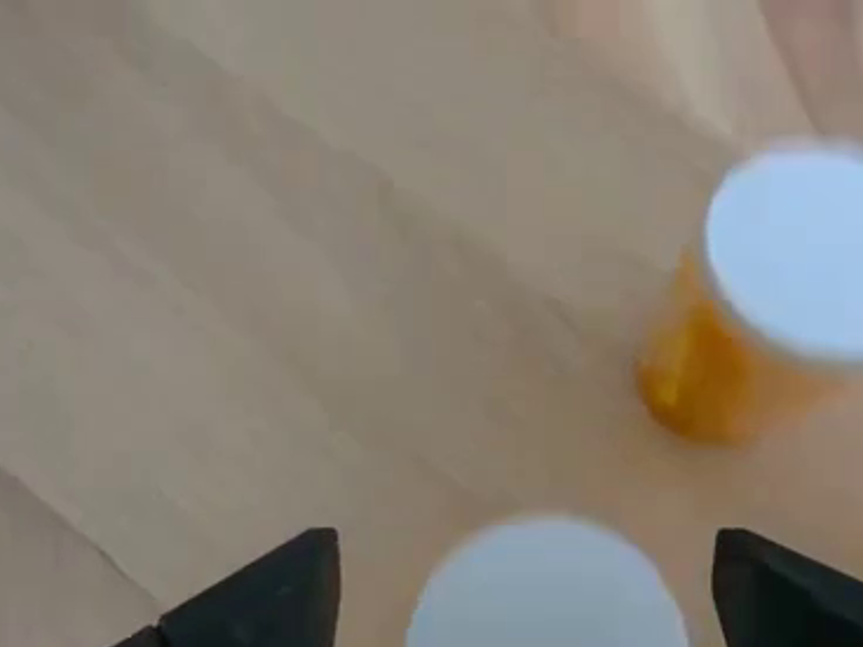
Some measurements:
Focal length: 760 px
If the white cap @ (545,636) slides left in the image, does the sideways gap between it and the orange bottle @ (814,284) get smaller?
no
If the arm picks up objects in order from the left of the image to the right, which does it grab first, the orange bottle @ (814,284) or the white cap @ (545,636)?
the white cap
